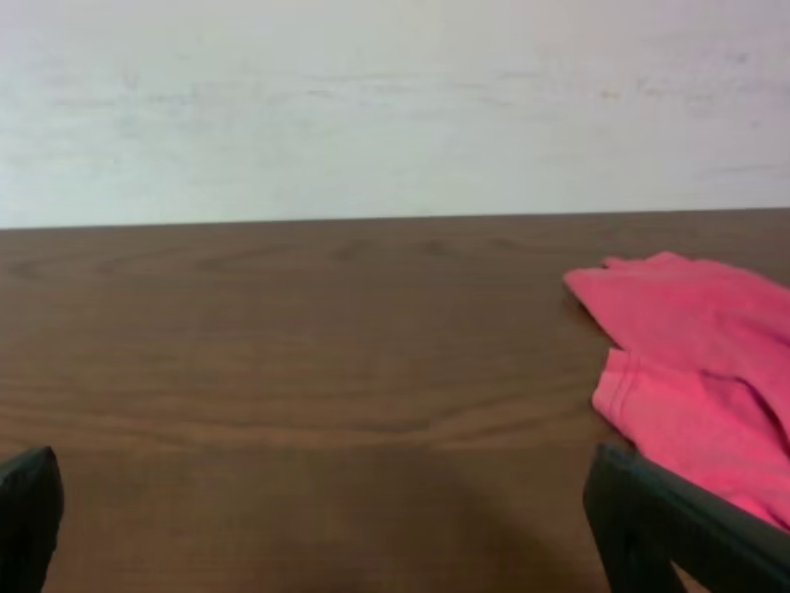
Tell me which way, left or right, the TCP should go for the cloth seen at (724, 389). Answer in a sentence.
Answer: In this image, the cloth sits on the gripper's right.
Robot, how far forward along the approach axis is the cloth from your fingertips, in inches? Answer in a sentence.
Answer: The axial distance from the jaws to the cloth is 8.0 in.
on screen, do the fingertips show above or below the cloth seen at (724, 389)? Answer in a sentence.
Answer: In the 2D image, the fingertips are below the cloth seen at (724, 389).
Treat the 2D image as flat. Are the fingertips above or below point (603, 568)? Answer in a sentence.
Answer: In the 2D image, the fingertips are above point (603, 568).
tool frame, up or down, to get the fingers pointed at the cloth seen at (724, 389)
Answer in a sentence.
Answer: In gripper coordinates, pointing straight at the cloth seen at (724, 389) requires the gripper to move down.
